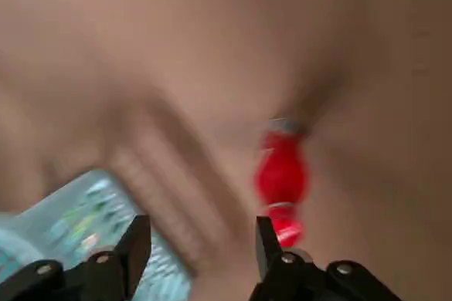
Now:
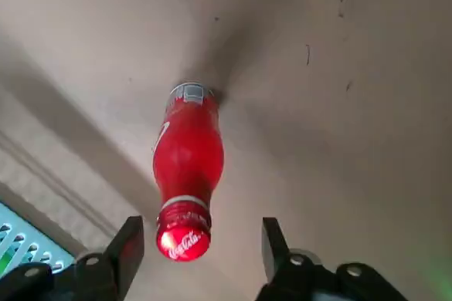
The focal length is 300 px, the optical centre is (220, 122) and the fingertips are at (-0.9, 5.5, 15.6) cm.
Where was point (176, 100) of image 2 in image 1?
[273, 132]
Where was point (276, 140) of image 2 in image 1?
[354, 174]
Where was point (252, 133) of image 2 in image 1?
[332, 166]
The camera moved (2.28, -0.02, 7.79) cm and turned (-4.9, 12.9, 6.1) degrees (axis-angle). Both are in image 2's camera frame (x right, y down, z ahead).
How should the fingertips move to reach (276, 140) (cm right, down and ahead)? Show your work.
Same point in image 1: (354, 174)
Lens distortion: small
With the camera's turn undone = (354, 174) rotated by (4.9, -12.9, -6.1) degrees = (281, 135)
Disparity in x = 281 - 276 = 5 px, too small to triangulate
Depth by eye: about 34.1 cm
Right of the camera = (x - centre x) * depth / focal length = (276 - 220) * 34.1 / 300 = 6.4 cm
Down from the camera = (y - centre y) * depth / focal length = (140 - 122) * 34.1 / 300 = 2.0 cm
Offset = (right, down, depth) - fingertips = (6.4, 2.0, 34.1) - (-0.9, 5.5, 15.6) = (7.3, -3.5, 18.5) cm
Would the fingertips close on that exact spot? no
